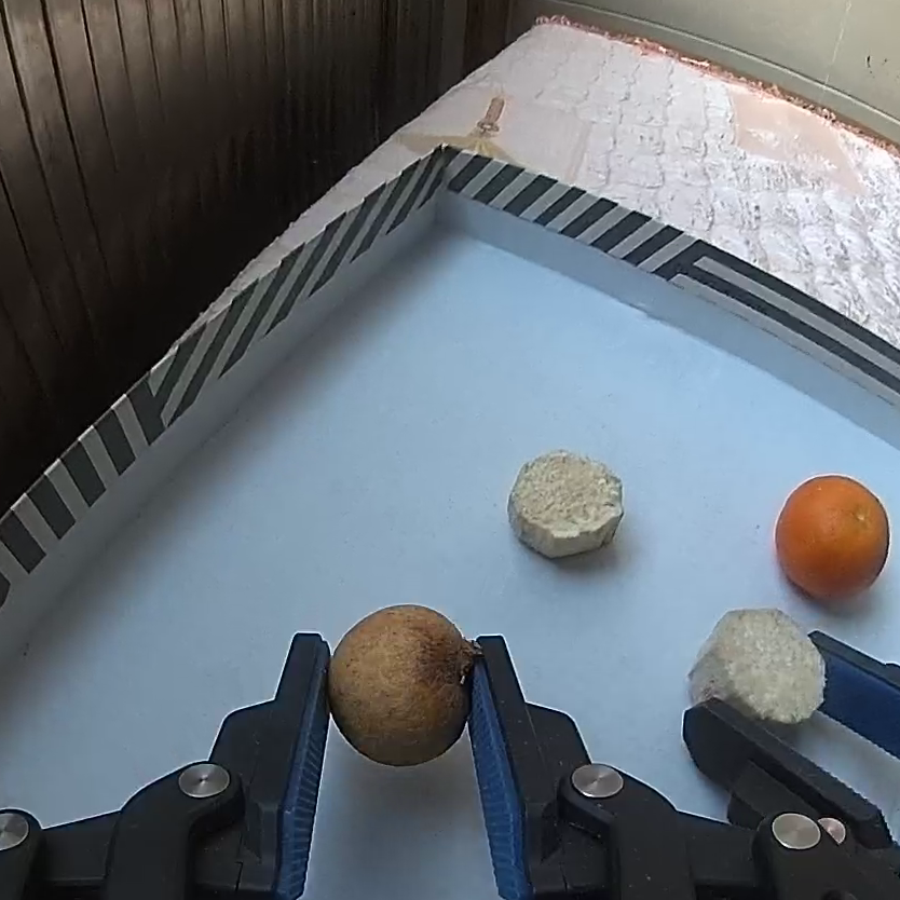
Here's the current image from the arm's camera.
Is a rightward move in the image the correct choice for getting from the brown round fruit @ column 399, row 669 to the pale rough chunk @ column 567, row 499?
Yes

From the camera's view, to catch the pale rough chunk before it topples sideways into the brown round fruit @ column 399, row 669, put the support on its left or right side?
Left

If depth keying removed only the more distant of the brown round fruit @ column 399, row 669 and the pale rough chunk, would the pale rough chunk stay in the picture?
No

